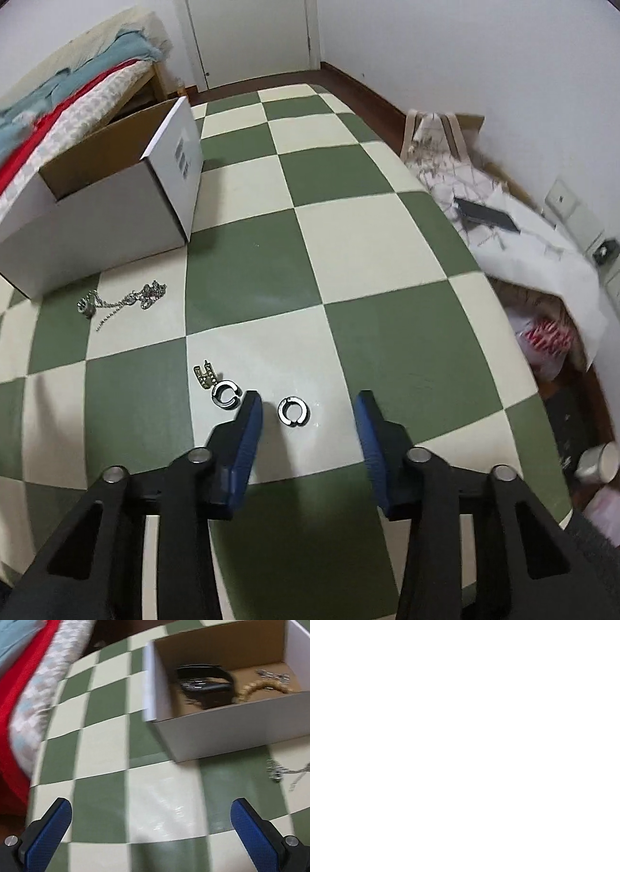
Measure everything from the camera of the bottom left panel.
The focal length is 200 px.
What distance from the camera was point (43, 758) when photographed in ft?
0.878

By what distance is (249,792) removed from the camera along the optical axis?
0.506 feet

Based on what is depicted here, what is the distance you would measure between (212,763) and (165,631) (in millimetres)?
282

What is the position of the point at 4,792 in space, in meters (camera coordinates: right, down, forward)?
(-0.405, 0.128, 0.406)

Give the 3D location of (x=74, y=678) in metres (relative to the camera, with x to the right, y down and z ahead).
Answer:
(-0.160, -0.135, 0.352)

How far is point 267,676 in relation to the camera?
0.203 m

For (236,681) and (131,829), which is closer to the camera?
(131,829)

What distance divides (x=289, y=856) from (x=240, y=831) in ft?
0.129

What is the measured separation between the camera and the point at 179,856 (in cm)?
14.8

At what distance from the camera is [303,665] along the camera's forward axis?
161mm

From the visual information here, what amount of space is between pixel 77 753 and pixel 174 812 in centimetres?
15.2

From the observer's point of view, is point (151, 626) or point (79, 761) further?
point (151, 626)

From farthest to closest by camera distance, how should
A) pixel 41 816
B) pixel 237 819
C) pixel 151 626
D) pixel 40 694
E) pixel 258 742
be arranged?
pixel 151 626
pixel 40 694
pixel 41 816
pixel 258 742
pixel 237 819

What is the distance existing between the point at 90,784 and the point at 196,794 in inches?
4.71

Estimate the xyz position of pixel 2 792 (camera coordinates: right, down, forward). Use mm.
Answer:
(-416, 129, 407)

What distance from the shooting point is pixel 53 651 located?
47.8 cm

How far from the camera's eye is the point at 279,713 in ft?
0.422

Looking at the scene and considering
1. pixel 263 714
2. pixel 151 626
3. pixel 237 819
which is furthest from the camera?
pixel 151 626

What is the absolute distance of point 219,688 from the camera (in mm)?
178

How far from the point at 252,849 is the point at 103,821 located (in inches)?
5.94

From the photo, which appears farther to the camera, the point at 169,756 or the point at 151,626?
the point at 151,626

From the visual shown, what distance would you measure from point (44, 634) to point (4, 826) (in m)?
1.010

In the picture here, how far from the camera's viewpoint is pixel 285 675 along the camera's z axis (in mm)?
194
